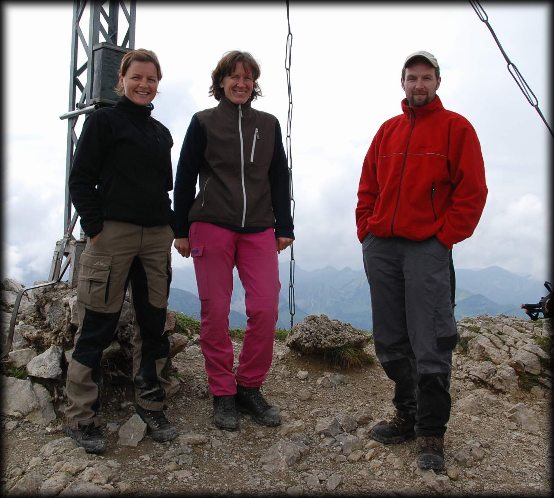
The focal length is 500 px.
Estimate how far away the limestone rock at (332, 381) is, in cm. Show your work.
Edges: (317, 380), (347, 380)
Real size: about 30.4 cm
Apparent size = 347 - 317 = 30 px
Depth = focal length * real size / apparent size = 500 * 30.4 / 30 = 506.7 cm
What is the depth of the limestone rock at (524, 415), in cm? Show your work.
Edges: (508, 409), (538, 429)
Real size: about 31.8 cm
Apparent size = sqrt((538 - 508)^2 + (429 - 409)^2) = 36 px
Depth = focal length * real size / apparent size = 500 * 31.8 / 36 = 441.7 cm
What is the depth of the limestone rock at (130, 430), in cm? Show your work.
Edges: (134, 413), (134, 447)
Real size: about 24.7 cm
Apparent size = 447 - 413 = 34 px
Depth = focal length * real size / apparent size = 500 * 24.7 / 34 = 363.2 cm
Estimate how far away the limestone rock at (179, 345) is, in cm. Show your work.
Edges: (174, 333), (174, 357)
Real size: about 22.3 cm
Apparent size = 357 - 333 = 24 px
Depth = focal length * real size / apparent size = 500 * 22.3 / 24 = 464.6 cm
